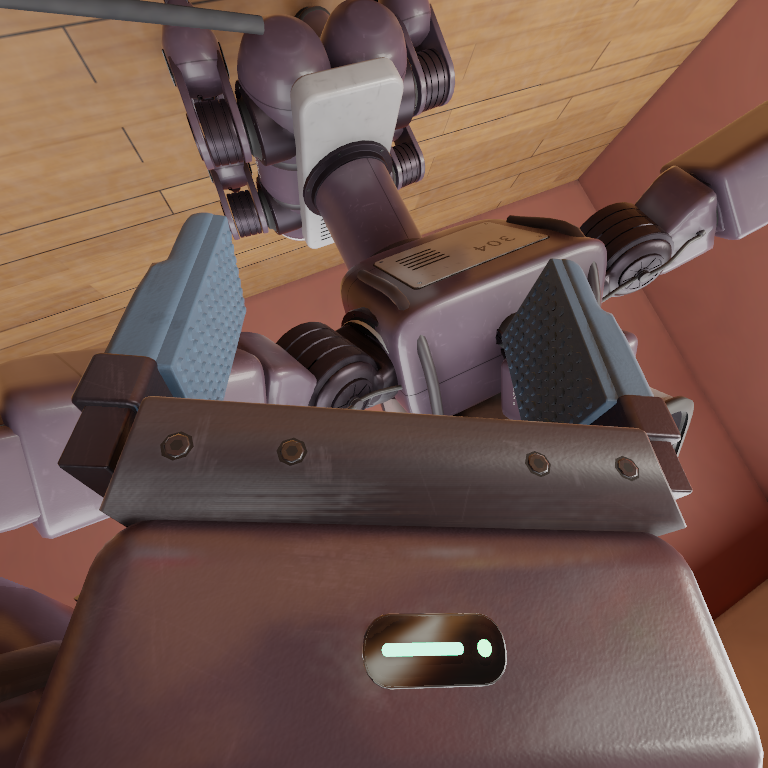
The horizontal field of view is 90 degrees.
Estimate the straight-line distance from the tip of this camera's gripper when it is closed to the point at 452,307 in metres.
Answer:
0.313

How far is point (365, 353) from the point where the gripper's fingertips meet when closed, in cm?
30.9

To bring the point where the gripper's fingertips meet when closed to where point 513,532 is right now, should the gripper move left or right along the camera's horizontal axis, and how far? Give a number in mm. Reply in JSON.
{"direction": "right", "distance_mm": 20}

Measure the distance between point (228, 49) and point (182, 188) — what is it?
50.3 centimetres

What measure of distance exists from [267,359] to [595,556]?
334 mm

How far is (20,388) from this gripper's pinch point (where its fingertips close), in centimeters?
24.7

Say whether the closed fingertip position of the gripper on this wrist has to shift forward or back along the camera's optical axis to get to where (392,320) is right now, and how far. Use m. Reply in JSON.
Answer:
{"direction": "forward", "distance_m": 0.304}

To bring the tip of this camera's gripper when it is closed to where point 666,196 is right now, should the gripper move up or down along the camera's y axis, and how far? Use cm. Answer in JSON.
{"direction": "up", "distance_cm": 21.8}

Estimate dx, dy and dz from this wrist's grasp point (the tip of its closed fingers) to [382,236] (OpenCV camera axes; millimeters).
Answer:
(-4, -232, 564)

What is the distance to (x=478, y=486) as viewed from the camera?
2.56 inches

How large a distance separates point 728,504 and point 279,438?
3.482 metres

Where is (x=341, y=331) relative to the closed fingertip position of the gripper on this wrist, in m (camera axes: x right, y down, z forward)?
(-0.057, -0.036, 0.376)

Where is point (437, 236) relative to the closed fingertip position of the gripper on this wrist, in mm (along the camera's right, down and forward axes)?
(81, -195, 467)

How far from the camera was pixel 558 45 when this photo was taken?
154.8 centimetres

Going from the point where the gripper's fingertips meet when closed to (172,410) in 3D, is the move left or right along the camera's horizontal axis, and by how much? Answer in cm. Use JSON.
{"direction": "left", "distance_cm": 3.6}

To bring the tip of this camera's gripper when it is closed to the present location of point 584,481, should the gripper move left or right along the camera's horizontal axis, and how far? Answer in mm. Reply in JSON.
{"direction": "right", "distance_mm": 35}

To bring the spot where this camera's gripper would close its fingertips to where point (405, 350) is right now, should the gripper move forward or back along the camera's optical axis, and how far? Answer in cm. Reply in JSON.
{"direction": "forward", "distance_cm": 30.2}

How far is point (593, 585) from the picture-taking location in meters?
0.058

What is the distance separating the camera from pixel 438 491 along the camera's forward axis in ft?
0.208

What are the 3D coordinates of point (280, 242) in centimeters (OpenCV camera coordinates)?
(-52.4, -71.7, 195.2)
